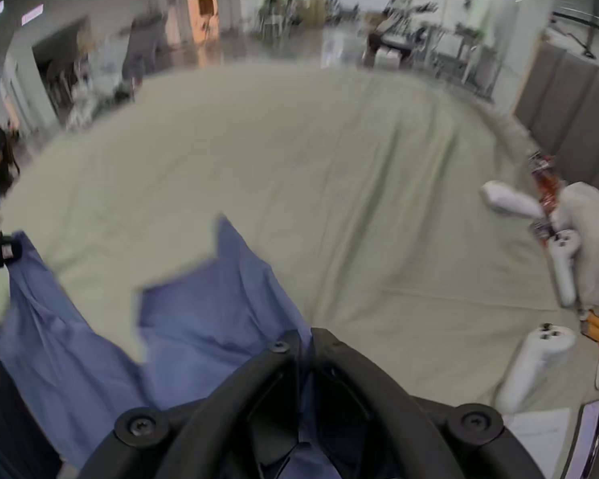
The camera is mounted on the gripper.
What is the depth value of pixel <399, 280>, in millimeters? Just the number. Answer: 216
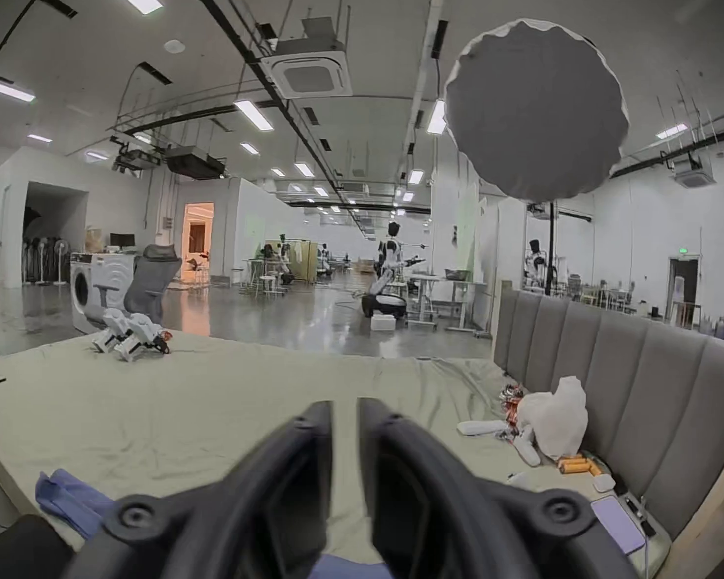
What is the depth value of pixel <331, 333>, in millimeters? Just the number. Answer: 3468
